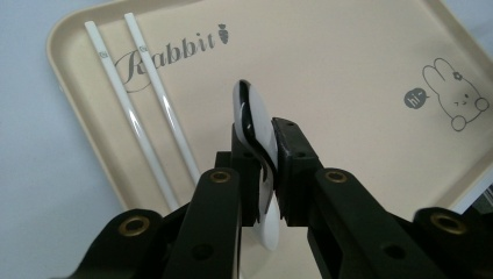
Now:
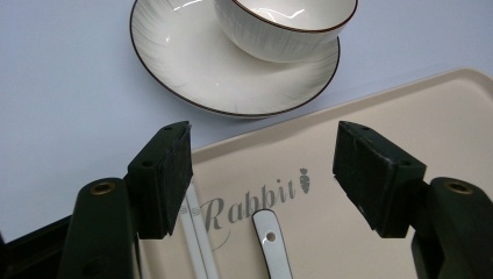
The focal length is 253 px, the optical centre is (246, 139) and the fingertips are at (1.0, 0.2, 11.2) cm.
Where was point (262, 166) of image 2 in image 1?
[181, 23]
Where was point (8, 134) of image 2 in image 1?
out of view
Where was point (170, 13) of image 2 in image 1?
out of view
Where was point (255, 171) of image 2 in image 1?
[174, 28]
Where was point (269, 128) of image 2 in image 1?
out of view
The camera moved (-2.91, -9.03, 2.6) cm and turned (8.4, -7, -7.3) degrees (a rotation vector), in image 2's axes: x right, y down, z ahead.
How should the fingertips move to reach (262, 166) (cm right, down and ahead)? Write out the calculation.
Same point in image 1: (181, 23)
Lens distortion: small
With the camera's turn undone = (181, 23) rotated by (-8.4, 7, 7.3) degrees = (227, 62)
Parallax in y = 62 - 166 = -104 px
Pixels from centre = 62 - 139 = -77 px
Depth = (focal length * move down - pixels from centre * move ahead) / parallax = (253 * (-9.03) - (-77) * 2.6) / (-104) = (-2284.59 - (-200.2)) / (-104) = -2084.39 / (-104) = 20.0 cm
Right of the camera = (x - centre x) * depth / focal length = (262 - 246) * 20.0 / 253 = 1.3 cm
Down from the camera = (y - centre y) * depth / focal length = (166 - 139) * 20.0 / 253 = 2.1 cm
Offset = (right, down, depth) - fingertips = (1.3, 2.1, 20.0) - (1.0, 0.2, 11.2) = (0.3, 1.9, 8.8) cm
Would closing now pinch that exact spot? no
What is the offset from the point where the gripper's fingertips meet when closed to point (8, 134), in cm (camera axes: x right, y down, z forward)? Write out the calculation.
Same point in image 1: out of view, so can't triangulate
Estimated depth: about 17.9 cm
Right of the camera: about -17.0 cm
Down from the camera: about -0.4 cm
Offset = (right, down, depth) - fingertips = (-17.0, -0.4, 17.9) - (1.0, 0.2, 11.2) = (-18.0, -0.6, 6.7) cm
Would closing now pinch that exact spot? no
